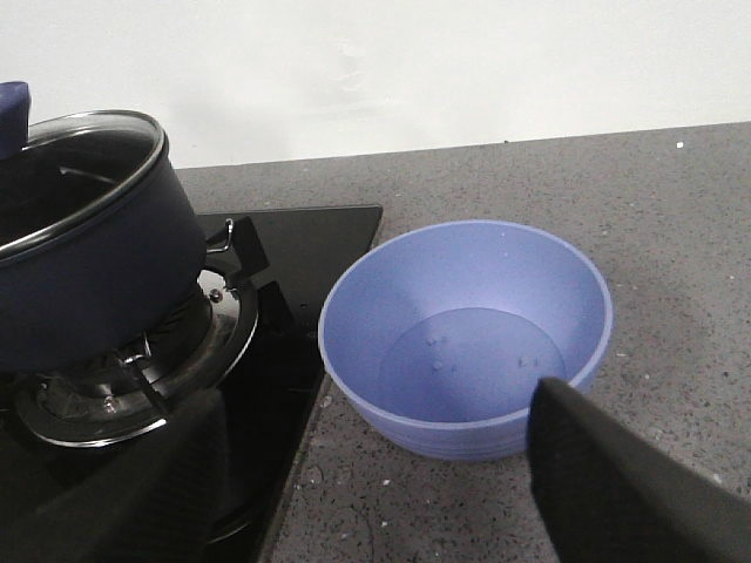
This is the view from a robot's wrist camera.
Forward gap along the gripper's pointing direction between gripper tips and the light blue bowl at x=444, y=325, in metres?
0.229 m.
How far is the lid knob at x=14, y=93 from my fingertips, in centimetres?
30.8 cm.
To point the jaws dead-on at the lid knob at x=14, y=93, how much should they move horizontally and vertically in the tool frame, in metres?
Left: 0.196 m; up: 0.050 m.
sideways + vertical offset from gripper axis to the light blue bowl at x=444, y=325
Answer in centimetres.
Right: 4.3 cm; down: 9.0 cm.
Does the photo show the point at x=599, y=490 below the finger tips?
Yes.
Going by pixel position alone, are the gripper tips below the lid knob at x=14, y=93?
Yes.
